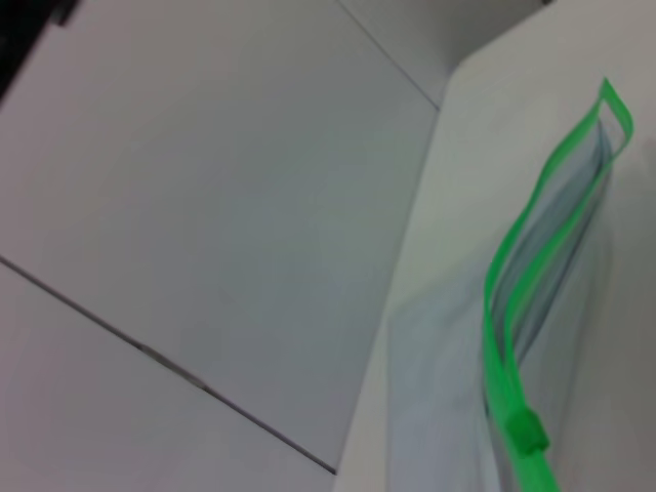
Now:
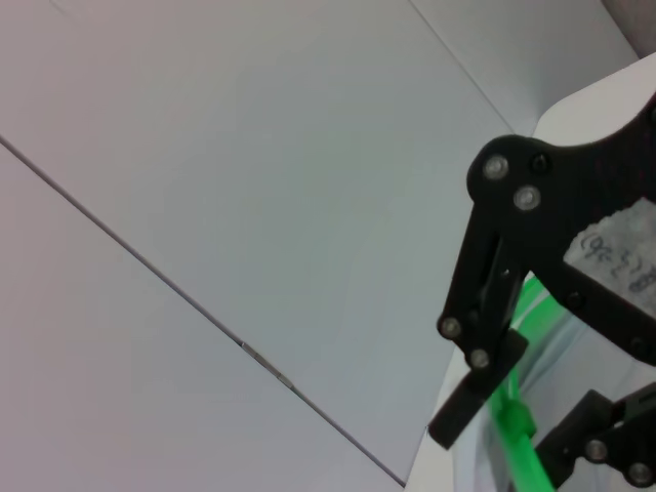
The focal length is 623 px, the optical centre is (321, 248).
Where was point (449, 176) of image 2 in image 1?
[359, 146]
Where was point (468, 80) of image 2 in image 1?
[372, 43]
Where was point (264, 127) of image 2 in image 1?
[148, 109]
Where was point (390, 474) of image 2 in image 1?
[317, 461]
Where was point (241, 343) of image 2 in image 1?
[140, 347]
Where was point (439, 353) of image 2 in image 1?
[362, 330]
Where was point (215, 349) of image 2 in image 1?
[110, 356]
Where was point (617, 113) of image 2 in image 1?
[523, 67]
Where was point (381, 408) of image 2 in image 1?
[304, 395]
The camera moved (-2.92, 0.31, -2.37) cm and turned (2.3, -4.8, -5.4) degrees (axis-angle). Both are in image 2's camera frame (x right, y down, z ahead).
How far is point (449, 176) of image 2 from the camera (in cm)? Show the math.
Same point in image 1: (359, 146)
Lens distortion: small
Corrected for the turn = (359, 146) rotated by (-2.3, 4.8, 5.4) degrees = (420, 177)
Shift in x = 420 - 449 = -29 px
Pixels from centre = 420 - 321 = 99 px
Depth = (focal length * move right - pixels from centre * move ahead) / shift = (623 * (-2.92) - 99 * (-2.37)) / (-29) = (-1819.16 - (-234.63)) / (-29) = -1584.53 / (-29) = 54.6 cm
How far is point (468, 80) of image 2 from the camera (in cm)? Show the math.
Same point in image 1: (372, 43)
Lens distortion: small
Corrected for the turn = (372, 43) rotated by (-2.3, 4.8, 5.4) degrees = (442, 76)
Shift in x = 442 - 468 = -26 px
Pixels from centre = 442 - 321 = 121 px
Depth = (focal length * move right - pixels from centre * move ahead) / shift = (623 * (-2.92) - 121 * (-2.37)) / (-26) = (-1819.16 - (-286.77)) / (-26) = -1532.39 / (-26) = 58.9 cm
